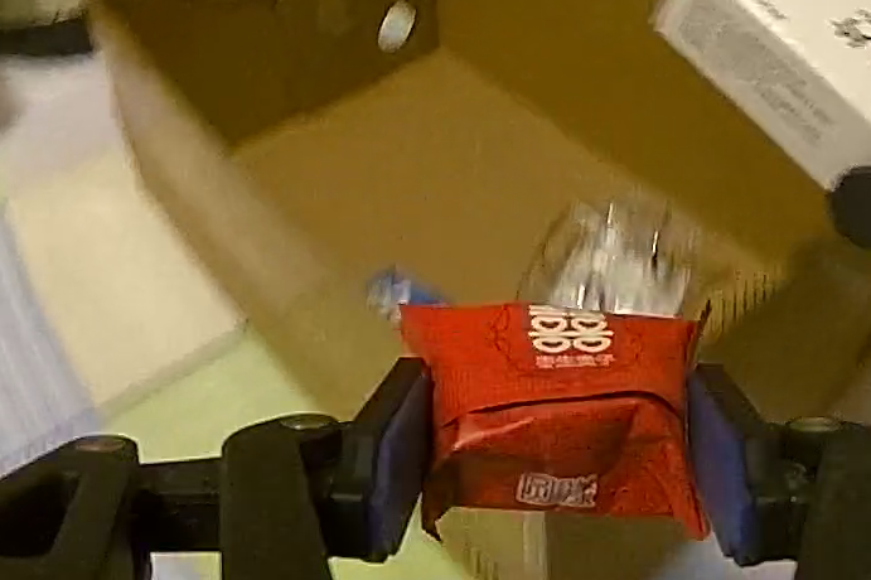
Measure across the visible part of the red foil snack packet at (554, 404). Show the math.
Actual span: about 3.3 cm
Opposite edges: (553, 510), (556, 308)
Apparent span = sqrt((556 - 553)^2 + (510 - 308)^2) = 202 px
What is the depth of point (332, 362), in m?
0.306
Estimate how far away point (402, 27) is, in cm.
54.6
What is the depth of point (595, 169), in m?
0.496
